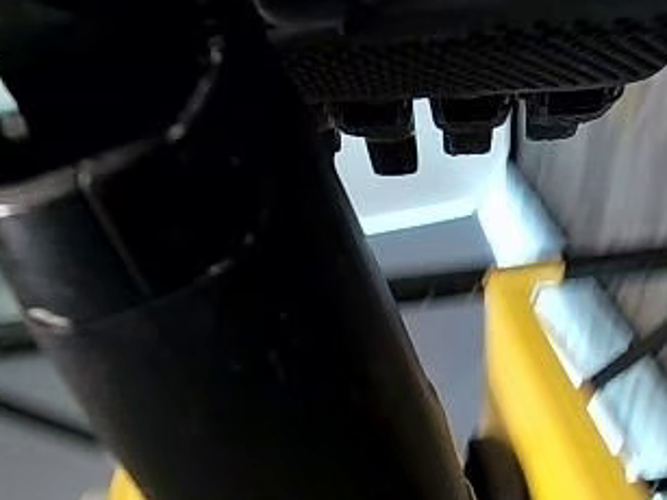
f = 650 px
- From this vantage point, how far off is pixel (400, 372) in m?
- I'd say 0.074 meters.
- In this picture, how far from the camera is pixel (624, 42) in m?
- Maybe 0.064 meters.
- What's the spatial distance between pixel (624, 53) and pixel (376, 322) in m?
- Around 0.037 meters.
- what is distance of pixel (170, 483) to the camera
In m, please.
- The camera is 0.067 meters from pixel (170, 483).
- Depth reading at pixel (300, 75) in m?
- It's roughly 0.074 meters from the lens.
